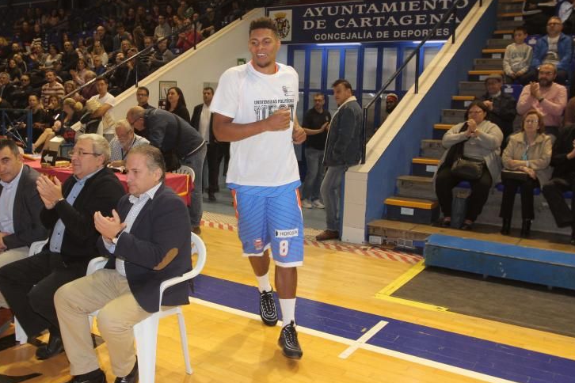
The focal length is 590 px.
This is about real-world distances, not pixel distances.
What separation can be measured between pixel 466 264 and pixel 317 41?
7167 millimetres

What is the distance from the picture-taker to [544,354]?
3857 millimetres

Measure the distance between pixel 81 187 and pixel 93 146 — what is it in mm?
248

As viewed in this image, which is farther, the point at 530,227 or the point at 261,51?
the point at 530,227

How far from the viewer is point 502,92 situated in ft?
23.6

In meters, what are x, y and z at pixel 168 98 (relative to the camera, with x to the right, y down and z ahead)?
(-1.49, -1.16, 7.21)

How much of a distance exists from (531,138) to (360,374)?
3.89 meters

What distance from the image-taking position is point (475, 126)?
20.9ft

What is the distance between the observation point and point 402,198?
693cm

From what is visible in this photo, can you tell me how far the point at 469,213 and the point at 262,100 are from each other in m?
3.71

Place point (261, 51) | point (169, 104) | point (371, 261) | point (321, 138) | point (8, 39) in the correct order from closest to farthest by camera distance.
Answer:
point (261, 51), point (371, 261), point (169, 104), point (321, 138), point (8, 39)

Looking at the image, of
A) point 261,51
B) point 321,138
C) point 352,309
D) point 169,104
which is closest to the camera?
point 261,51

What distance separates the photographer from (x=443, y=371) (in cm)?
352

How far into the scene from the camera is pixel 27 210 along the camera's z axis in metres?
3.70

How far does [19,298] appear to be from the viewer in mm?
3453

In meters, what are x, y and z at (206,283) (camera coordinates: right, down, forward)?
(-0.69, 0.78, 4.97)

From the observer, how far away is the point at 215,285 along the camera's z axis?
16.2ft

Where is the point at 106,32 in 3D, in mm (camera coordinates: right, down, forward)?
(-4759, -4198, 15060)

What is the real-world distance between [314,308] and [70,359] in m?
1.95

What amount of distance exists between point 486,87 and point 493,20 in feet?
9.91

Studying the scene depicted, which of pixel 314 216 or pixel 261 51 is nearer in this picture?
pixel 261 51

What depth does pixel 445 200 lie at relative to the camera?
6494 mm

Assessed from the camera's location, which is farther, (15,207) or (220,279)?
(220,279)
